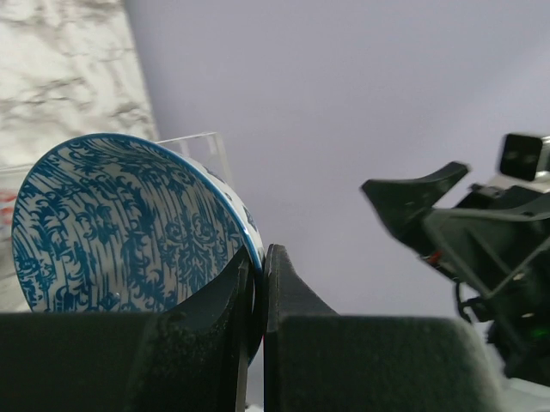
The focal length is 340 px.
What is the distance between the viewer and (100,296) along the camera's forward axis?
6.83 inches

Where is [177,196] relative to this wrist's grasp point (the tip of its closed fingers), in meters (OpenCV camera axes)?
(-0.039, -0.025, 0.006)

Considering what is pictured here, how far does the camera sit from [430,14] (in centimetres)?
58.6

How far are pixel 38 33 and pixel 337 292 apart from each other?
0.675 metres

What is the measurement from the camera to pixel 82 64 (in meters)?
0.521

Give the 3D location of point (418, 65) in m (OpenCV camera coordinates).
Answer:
(0.254, -0.263, 0.606)

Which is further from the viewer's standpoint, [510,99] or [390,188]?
[510,99]

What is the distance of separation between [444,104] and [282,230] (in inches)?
15.62

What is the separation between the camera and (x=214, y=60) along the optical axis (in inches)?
27.19

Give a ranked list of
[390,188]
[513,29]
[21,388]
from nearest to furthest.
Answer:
[21,388], [390,188], [513,29]

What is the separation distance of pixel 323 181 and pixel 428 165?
20.1cm

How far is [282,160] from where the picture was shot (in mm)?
702

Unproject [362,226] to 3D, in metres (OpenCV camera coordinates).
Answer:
(0.171, 0.032, 0.688)

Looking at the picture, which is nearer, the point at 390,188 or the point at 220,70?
the point at 390,188

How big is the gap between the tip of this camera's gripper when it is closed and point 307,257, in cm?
59.1

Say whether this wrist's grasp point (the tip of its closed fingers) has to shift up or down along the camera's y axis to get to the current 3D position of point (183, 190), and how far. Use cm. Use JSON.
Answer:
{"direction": "up", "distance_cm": 2.7}

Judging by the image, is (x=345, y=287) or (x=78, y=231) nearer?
(x=78, y=231)

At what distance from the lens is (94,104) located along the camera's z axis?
0.528 metres

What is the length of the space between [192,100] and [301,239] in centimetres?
37.6

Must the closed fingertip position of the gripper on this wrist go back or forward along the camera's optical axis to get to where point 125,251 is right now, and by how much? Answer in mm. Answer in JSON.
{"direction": "forward", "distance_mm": 26}

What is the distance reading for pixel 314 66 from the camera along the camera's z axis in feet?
2.136

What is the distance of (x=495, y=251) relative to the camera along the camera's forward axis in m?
0.246

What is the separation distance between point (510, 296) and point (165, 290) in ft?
1.018

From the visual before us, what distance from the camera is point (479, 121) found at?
1.964 ft

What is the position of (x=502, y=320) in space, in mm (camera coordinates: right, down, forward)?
(223, 109, 331)

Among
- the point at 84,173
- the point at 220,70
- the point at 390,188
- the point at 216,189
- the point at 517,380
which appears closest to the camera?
the point at 216,189

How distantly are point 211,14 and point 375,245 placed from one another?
0.575m
